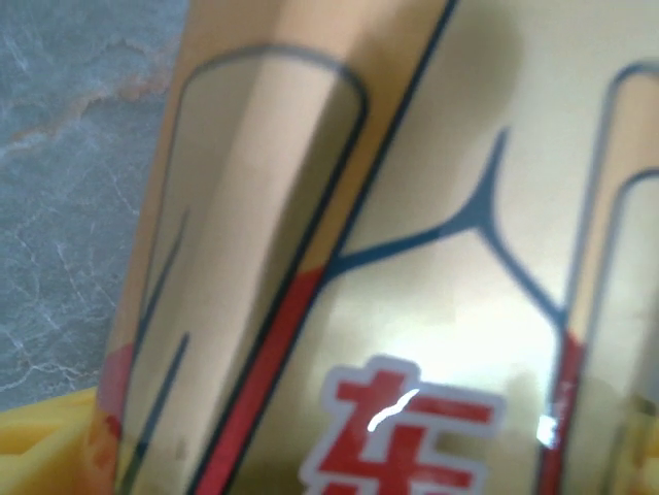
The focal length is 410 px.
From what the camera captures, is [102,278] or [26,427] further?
[102,278]

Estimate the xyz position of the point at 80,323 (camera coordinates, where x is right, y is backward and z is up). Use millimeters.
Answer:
(-57, -94, -17)

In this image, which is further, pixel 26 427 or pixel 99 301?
pixel 99 301

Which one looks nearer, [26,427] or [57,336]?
[26,427]

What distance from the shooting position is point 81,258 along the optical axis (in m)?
0.09

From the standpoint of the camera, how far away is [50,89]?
0.09 metres

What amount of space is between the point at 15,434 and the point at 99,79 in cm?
7.1

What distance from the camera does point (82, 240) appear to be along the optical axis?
0.09m

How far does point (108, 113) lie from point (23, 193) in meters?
0.03

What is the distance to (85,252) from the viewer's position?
0.09 meters

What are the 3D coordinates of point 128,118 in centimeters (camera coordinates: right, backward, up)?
(-4.3, -8.8, 2.8)

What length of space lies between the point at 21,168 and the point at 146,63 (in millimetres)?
36

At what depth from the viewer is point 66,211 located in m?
0.09

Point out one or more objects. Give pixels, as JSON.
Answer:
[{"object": "orange-labelled bottle", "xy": [391, 259]}]

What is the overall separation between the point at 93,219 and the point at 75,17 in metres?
0.04

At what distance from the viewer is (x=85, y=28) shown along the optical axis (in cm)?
8.5

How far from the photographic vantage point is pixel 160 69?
8.6 cm

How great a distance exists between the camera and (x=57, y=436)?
0.07 metres
